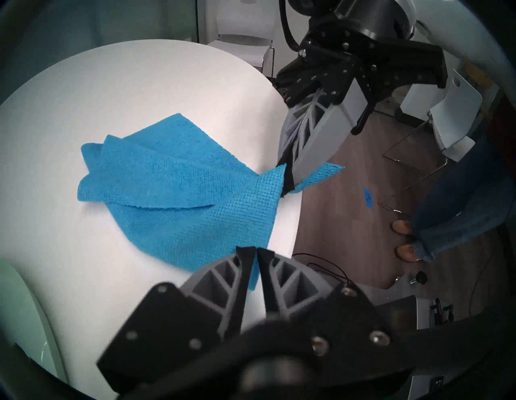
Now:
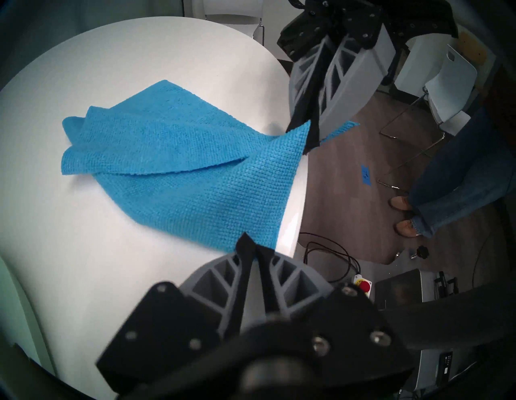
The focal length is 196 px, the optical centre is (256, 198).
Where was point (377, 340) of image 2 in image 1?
on the gripper
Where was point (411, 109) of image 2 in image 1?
[417, 133]
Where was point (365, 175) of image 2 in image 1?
[368, 198]
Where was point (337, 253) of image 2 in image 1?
[336, 276]
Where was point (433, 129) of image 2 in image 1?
[438, 154]
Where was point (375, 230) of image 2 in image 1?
[375, 253]
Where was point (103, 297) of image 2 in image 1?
[111, 315]
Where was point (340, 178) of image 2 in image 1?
[343, 200]
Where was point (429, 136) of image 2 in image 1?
[434, 160]
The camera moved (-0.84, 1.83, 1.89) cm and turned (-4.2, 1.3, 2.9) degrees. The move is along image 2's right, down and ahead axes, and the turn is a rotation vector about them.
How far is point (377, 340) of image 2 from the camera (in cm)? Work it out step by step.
Same point in image 1: it moves with the camera, so can't triangulate
Depth by eye ≈ 5.0 cm
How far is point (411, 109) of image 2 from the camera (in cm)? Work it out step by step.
Same point in image 1: (417, 133)
Lens distortion: too large to triangulate
Depth by eye ≈ 171.1 cm
